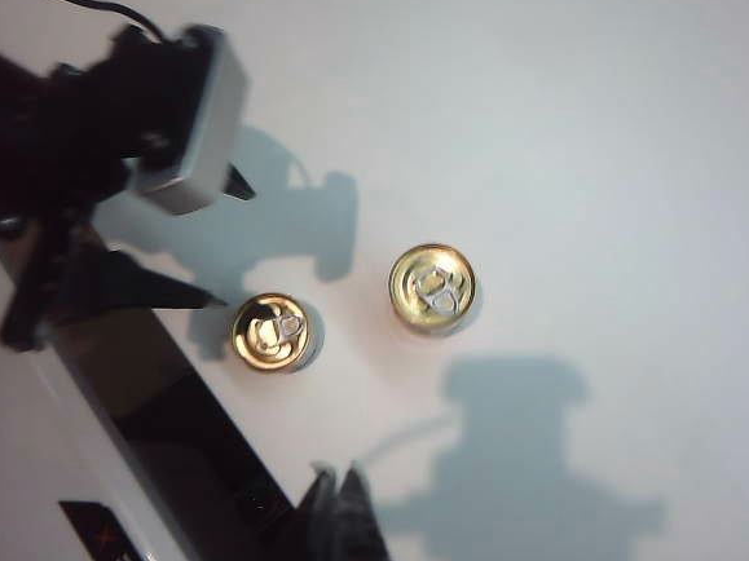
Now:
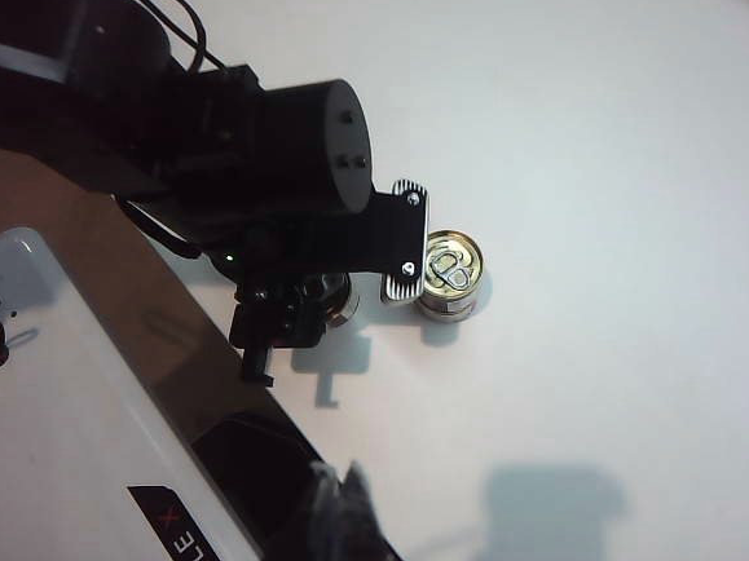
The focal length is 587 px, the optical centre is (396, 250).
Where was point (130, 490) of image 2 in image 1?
[62, 506]
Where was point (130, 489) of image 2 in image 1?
[62, 504]
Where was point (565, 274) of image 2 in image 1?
[568, 288]
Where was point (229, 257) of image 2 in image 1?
moved
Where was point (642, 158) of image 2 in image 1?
[669, 154]
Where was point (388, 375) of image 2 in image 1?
[358, 393]
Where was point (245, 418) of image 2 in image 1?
[193, 432]
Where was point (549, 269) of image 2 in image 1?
[550, 281]
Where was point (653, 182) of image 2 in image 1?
[679, 185]
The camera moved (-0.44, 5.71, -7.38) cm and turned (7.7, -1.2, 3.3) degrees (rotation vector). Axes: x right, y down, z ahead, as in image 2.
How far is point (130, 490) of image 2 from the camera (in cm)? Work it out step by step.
Same point in image 1: (62, 506)
Lens distortion: small
With the camera's turn undone = (62, 506) rotated by (-7.7, 1.2, -3.3) degrees = (73, 623)
Disparity in y = 623 - 490 = 133 px
Pixels from centre = 623 - 250 = 373 px
Depth = (focal length × move down - pixels from centre × move ahead) / disparity = (587 × 5.71 - 373 × (-7.38)) / 133 = (3351.77 - (-2752.74)) / 133 = 6104.51 / 133 = 45.9 cm
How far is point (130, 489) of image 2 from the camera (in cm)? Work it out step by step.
Same point in image 1: (62, 504)
Lens distortion: small
With the camera's turn undone = (62, 504) rotated by (-7.7, 1.2, -3.3) degrees = (73, 621)
Disparity in y = 621 - 489 = 132 px
Pixels from centre = 621 - 250 = 371 px
Depth = (focal length × move down - pixels from centre × move ahead) / disparity = (587 × 5.71 - 371 × (-7.38)) / 132 = (3351.77 - (-2737.98)) / 132 = 6089.75 / 132 = 46.1 cm
